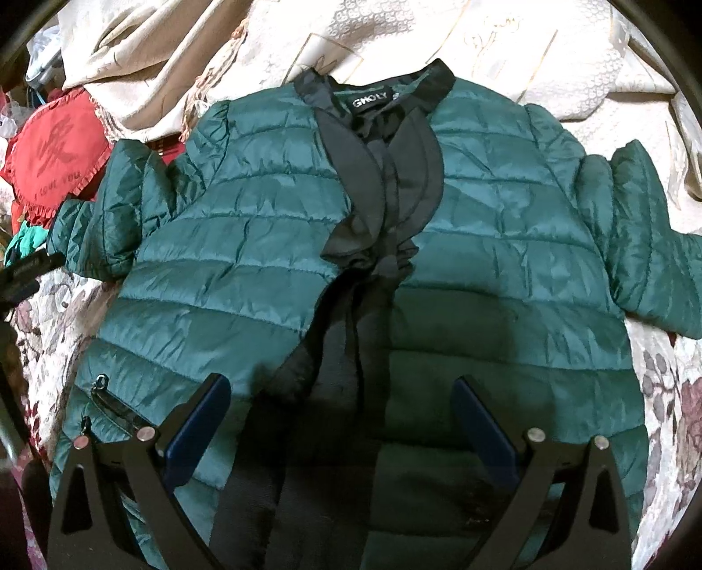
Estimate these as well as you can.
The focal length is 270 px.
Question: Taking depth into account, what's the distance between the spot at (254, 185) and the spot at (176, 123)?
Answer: 232 millimetres

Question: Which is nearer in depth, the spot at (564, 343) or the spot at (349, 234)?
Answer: the spot at (564, 343)

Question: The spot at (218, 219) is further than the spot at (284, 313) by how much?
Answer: 63 millimetres

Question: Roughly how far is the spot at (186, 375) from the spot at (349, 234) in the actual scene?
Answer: 145 millimetres

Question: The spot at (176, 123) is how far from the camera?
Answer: 282 millimetres

